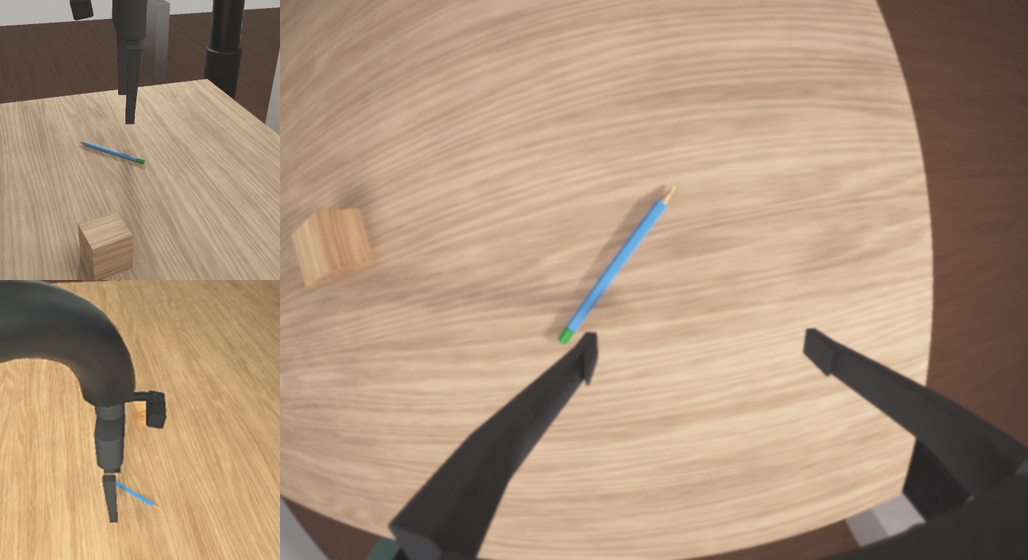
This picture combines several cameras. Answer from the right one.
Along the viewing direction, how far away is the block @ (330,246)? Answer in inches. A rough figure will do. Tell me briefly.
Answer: 6 inches.
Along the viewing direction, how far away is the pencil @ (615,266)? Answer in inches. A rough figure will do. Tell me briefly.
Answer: 8 inches.
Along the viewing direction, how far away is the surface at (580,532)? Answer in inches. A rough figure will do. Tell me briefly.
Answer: 10 inches.
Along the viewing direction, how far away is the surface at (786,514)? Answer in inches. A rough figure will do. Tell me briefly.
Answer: 10 inches.
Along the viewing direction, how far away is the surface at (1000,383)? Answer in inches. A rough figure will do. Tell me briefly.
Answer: 51 inches.
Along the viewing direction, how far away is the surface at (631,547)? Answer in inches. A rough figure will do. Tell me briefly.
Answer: 10 inches.
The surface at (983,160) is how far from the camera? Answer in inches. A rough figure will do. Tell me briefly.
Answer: Roughly 42 inches.
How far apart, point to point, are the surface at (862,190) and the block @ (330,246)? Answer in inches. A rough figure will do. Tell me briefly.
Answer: Straight line: 14 inches.
